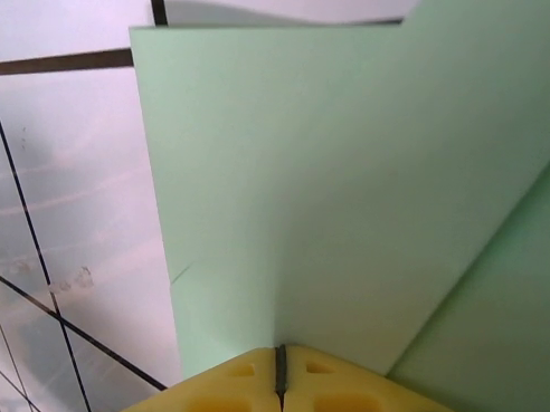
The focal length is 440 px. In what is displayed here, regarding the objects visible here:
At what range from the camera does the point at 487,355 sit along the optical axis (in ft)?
0.21

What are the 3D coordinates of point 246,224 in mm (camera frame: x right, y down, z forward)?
(-6, 4, 88)

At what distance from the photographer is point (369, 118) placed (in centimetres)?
6.4

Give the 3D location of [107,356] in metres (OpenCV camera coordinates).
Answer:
(-0.062, 0.056, 0.162)

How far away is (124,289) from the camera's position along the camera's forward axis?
13.4 centimetres

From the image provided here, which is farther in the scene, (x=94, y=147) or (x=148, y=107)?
(x=94, y=147)

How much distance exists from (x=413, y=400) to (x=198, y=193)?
0.06 metres

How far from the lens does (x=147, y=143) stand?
100mm

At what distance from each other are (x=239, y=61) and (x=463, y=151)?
0.04 meters

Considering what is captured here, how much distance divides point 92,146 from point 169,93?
40mm

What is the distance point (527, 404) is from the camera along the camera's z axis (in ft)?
0.21

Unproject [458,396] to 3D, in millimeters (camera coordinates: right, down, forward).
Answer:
(30, 31, 71)

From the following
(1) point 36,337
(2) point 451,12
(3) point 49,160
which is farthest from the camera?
(1) point 36,337

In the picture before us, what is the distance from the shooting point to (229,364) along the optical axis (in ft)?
0.26

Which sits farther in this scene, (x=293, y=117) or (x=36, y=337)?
(x=36, y=337)

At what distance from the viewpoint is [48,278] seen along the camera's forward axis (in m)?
0.17

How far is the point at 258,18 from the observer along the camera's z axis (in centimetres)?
7.0

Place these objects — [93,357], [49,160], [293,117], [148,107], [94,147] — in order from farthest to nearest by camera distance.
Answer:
[93,357]
[49,160]
[94,147]
[148,107]
[293,117]

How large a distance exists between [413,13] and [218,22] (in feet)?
0.11

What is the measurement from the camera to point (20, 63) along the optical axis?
128 mm

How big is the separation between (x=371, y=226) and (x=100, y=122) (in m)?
0.08

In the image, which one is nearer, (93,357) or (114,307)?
(114,307)
